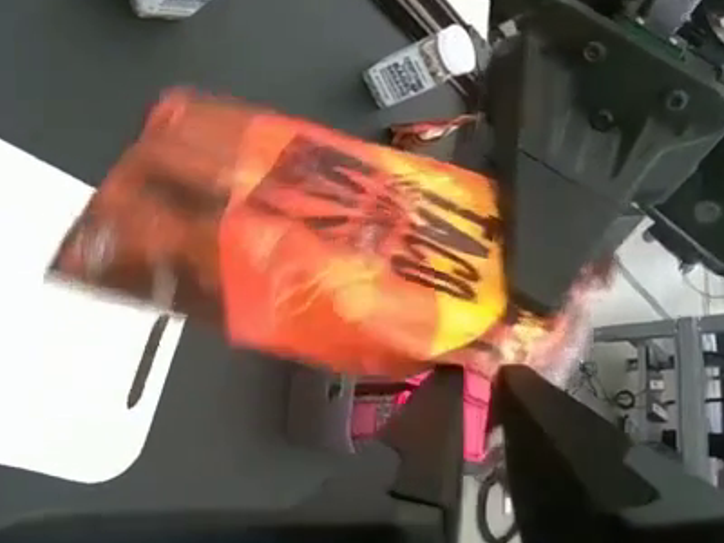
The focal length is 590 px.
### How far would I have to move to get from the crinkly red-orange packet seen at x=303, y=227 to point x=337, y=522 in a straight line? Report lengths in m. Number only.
0.090

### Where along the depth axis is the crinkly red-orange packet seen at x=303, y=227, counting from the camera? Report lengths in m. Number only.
0.121

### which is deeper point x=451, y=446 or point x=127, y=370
point x=127, y=370

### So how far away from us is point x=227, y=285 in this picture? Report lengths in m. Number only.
0.118

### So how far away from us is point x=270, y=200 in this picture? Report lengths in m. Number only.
0.122

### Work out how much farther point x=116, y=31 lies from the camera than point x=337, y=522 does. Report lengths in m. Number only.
0.391

